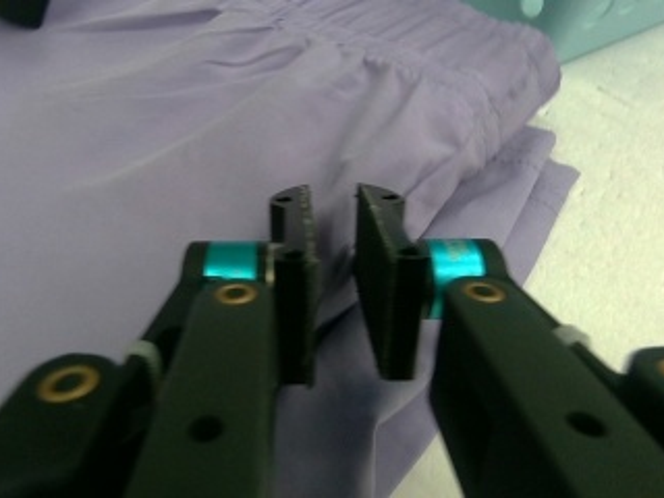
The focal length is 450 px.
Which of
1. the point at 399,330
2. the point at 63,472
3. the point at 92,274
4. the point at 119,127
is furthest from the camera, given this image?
the point at 119,127

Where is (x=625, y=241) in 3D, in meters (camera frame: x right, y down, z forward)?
(0.087, -0.002, 0.141)

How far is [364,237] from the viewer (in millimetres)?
97

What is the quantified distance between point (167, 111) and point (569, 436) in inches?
5.68

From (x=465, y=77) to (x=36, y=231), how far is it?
0.134 m

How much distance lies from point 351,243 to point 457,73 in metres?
0.064

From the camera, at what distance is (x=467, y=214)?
12.5 cm

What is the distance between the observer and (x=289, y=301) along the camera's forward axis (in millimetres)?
80

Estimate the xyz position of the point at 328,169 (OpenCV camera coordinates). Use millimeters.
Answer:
(-1, -22, 127)

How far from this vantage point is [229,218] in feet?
0.409

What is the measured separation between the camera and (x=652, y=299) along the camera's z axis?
133mm

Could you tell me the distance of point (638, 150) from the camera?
0.158 metres

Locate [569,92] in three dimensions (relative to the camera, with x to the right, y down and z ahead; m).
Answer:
(0.085, -0.057, 0.170)

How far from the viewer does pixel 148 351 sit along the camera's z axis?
59 mm

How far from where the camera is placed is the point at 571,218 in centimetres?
14.5

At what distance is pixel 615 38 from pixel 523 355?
173mm

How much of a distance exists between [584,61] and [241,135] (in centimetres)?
13.4

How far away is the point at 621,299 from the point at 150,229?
134 mm

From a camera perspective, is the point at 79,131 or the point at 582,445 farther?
the point at 79,131

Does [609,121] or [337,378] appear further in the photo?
[609,121]

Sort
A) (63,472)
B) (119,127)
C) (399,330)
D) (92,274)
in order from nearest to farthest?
1. (63,472)
2. (399,330)
3. (92,274)
4. (119,127)

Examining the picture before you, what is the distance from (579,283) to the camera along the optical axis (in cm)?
13.5

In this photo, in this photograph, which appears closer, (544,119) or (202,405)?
(202,405)
